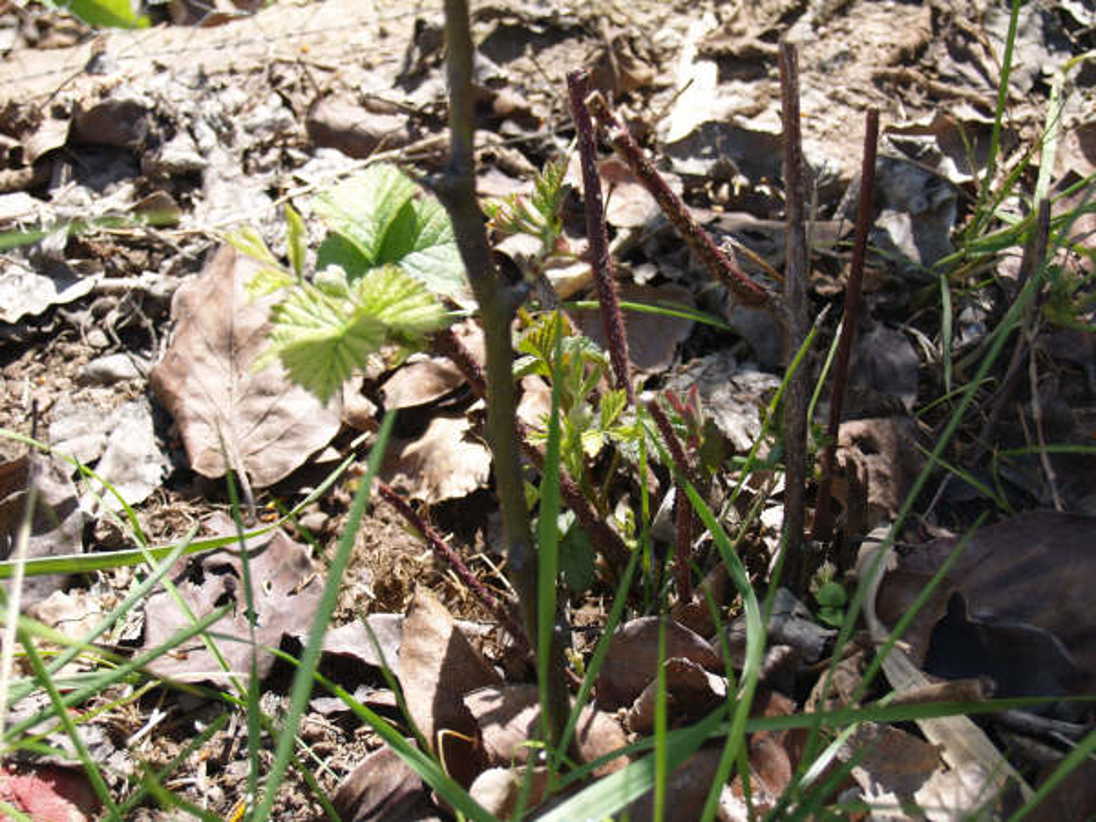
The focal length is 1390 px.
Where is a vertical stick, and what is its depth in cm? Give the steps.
Location: (797, 322)
Edge pixels: (786, 42), (797, 590)
Apparent span = √((797 - 786)² + (590 - 42)²) = 548 px
Physical span ≈ 23.1 cm
Distance from the camera = focal length · physical span / apparent span = 1390 · 23.1 / 548 = 58.6 cm
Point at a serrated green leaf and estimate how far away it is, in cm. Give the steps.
Location: (349, 324)
Edge pixels: (273, 353), (432, 295)
Apparent span = √((432 - 273)² + (353 - 295)²) = 169 px
Physical span ≈ 5.2 cm
Distance from the camera = focal length · physical span / apparent span = 1390 · 5.2 / 169 = 42.8 cm
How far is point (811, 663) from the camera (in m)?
0.597
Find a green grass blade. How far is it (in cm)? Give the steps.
Location: (550, 543)
Edge pixels: (543, 737), (558, 313)
Apparent span = √((558 - 543)² + (737 - 313)²) = 424 px
Physical span ≈ 14.0 cm
Distance from the camera = focal length · physical span / apparent span = 1390 · 14.0 / 424 = 45.9 cm
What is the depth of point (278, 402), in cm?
74.3
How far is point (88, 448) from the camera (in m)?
0.742
